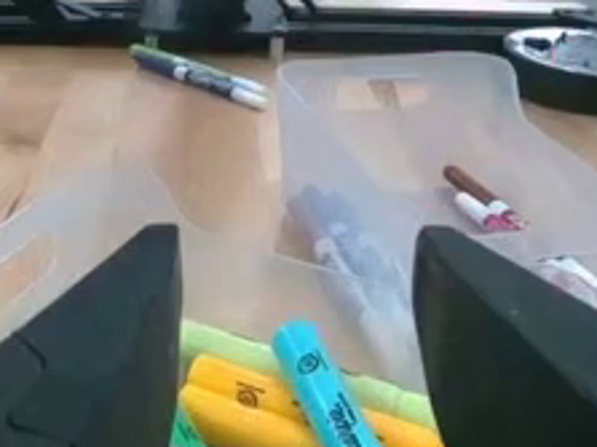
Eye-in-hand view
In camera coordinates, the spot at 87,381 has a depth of 0.069m.
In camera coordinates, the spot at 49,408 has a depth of 0.065m.
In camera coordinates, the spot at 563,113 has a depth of 0.673m.
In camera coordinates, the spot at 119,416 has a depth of 0.074m.
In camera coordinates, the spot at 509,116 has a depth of 0.511m.
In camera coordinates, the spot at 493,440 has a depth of 0.086m.
